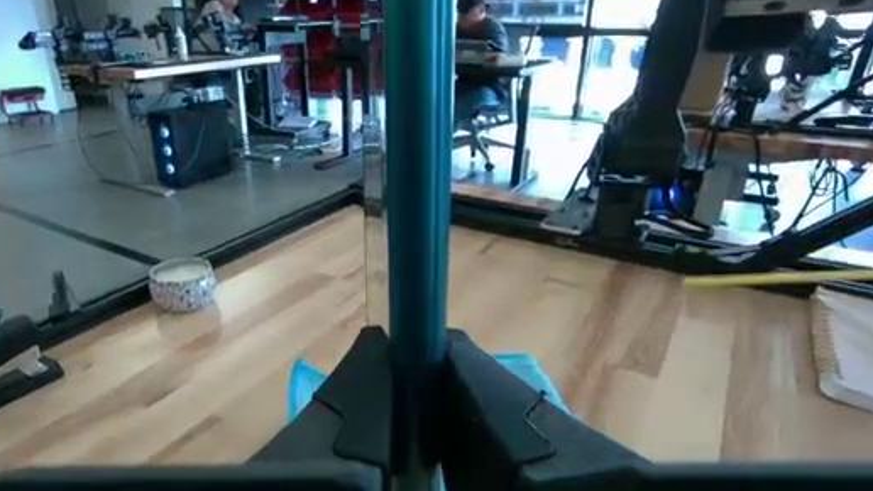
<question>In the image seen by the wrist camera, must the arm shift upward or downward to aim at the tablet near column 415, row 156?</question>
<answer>Up.</answer>
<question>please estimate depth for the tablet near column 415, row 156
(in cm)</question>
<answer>7.9 centimetres.</answer>
